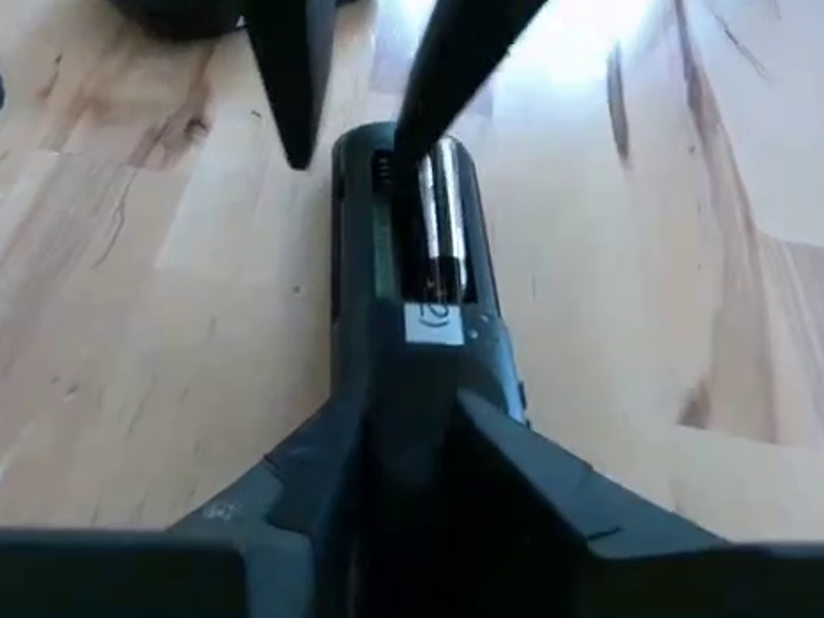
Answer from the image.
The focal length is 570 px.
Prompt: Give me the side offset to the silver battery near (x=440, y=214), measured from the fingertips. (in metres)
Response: 0.014 metres to the right

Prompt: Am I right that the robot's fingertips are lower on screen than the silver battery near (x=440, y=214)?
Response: yes

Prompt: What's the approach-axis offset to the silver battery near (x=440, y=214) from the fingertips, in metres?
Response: about 0.041 metres

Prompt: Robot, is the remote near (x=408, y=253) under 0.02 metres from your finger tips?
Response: no

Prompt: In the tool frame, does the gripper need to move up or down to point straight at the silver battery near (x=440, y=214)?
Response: up

